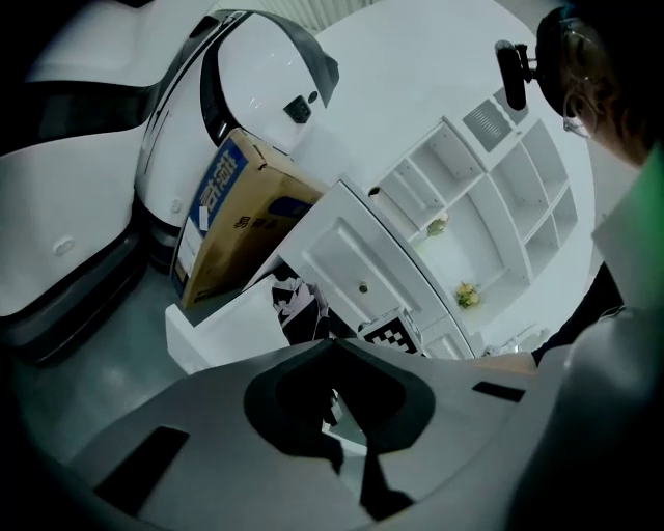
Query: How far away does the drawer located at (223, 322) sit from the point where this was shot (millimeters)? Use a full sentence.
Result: Judging by eye, the drawer located at (223, 322) is 296 mm from the camera.
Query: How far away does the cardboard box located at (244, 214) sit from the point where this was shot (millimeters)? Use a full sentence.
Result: Judging by eye, the cardboard box located at (244, 214) is 352 mm from the camera.
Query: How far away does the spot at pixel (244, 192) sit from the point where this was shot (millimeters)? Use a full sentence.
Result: Judging by eye, the spot at pixel (244, 192) is 297 mm from the camera.
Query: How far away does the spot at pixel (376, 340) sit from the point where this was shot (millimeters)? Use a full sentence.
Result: Judging by eye, the spot at pixel (376, 340) is 181 mm from the camera.
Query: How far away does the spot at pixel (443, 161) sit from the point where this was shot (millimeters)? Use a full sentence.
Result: Judging by eye, the spot at pixel (443, 161) is 684 mm from the camera.
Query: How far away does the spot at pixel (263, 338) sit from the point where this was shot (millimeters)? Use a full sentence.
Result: Judging by eye, the spot at pixel (263, 338) is 359 mm from the camera.
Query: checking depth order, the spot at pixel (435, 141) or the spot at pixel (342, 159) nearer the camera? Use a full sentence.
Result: Measured from the camera, the closer of the spot at pixel (435, 141) and the spot at pixel (342, 159) is the spot at pixel (435, 141).
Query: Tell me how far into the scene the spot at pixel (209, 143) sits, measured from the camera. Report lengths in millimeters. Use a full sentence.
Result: The spot at pixel (209, 143) lies at roughly 336 mm from the camera.
